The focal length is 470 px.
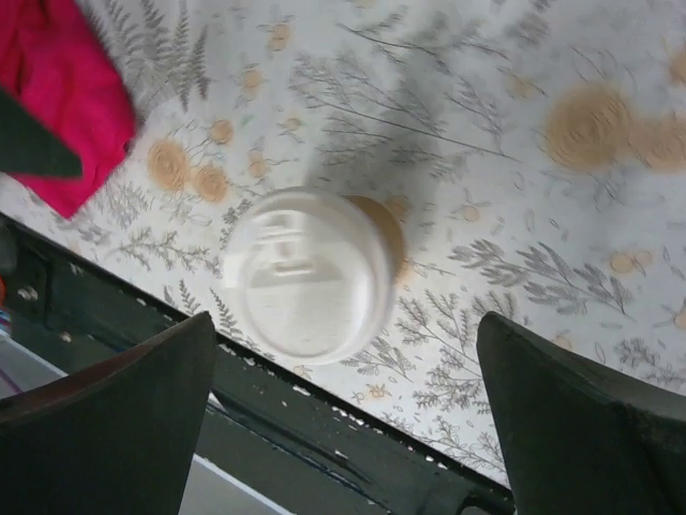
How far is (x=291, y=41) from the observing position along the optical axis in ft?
0.988

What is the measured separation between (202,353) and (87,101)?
313 mm

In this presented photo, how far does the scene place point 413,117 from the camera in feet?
0.932

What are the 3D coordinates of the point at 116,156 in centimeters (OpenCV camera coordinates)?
(-17.9, -8.0, 36.7)

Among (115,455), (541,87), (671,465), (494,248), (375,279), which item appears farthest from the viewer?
(494,248)

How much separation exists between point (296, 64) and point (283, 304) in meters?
0.167

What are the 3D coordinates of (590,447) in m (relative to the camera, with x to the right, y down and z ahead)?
(0.043, 0.033, 0.078)

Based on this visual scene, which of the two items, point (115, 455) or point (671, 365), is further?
point (671, 365)

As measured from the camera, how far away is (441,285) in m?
0.303

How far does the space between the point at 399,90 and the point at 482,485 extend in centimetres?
27.6

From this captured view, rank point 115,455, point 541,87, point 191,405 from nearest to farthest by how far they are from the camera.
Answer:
1. point 115,455
2. point 191,405
3. point 541,87

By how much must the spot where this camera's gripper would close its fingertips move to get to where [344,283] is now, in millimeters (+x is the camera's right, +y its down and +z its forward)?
(0, -8, 66)

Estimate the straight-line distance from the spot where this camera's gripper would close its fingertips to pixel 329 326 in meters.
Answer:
0.074

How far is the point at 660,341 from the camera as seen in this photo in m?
0.262

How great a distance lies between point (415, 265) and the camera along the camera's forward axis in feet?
1.005

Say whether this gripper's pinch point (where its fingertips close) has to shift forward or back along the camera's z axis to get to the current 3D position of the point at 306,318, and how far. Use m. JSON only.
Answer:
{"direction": "forward", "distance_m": 0.076}

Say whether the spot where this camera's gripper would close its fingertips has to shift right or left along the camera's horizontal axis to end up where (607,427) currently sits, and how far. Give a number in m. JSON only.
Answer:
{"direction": "right", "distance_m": 0.041}

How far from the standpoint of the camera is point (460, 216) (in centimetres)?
28.8

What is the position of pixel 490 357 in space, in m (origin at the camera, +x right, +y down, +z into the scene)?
(0.043, 0.029, 0.135)

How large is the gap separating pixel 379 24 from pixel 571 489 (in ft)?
0.877

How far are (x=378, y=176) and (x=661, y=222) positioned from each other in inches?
6.40

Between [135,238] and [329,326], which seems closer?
[329,326]

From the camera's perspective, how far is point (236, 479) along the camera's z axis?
41.4cm

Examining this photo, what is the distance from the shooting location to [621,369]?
0.274 metres

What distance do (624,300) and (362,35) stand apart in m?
0.221

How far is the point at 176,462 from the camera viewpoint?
11.4cm
